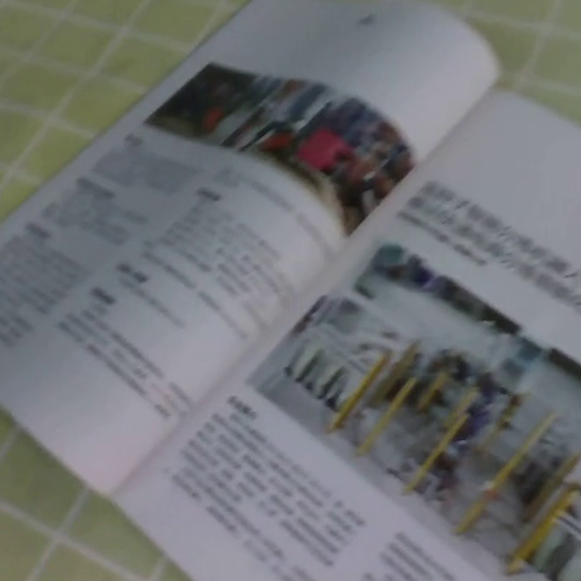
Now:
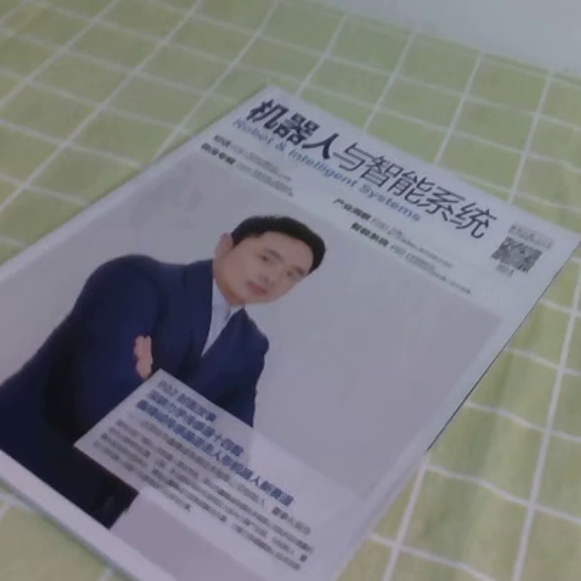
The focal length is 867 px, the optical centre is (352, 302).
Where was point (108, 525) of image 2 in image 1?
out of view
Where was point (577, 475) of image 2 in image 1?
out of view
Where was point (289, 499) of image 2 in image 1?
out of view
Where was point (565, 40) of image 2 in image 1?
out of view
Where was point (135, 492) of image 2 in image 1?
out of view
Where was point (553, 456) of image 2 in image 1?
out of view
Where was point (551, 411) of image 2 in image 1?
out of view
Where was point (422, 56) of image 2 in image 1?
out of view
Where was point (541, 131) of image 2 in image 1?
out of view
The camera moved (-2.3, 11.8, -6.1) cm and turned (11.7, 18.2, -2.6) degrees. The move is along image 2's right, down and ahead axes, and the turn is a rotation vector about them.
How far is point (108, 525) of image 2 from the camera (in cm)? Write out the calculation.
Same point in image 1: out of view, so can't triangulate
Depth by eye ≈ 33.6 cm
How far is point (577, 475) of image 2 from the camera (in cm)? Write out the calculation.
Same point in image 1: out of view, so can't triangulate
Depth by eye ≈ 38.4 cm
